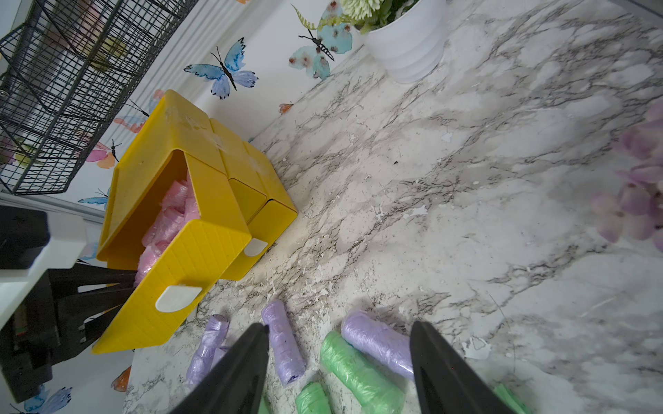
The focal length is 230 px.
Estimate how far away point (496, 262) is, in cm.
25.3
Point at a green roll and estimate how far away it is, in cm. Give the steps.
Position in the image: (309, 400)
Edge pixels: (296, 398), (327, 398)
Apparent size = 327 - 296 = 31 px
Physical size ≈ 3.9 cm
Depth = focal length * physical size / apparent size = 230 * 3.9 / 31 = 28.9 cm
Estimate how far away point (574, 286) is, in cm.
21.4
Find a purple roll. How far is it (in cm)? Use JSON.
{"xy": [369, 335], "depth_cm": 26.9}
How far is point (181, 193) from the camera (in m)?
0.319
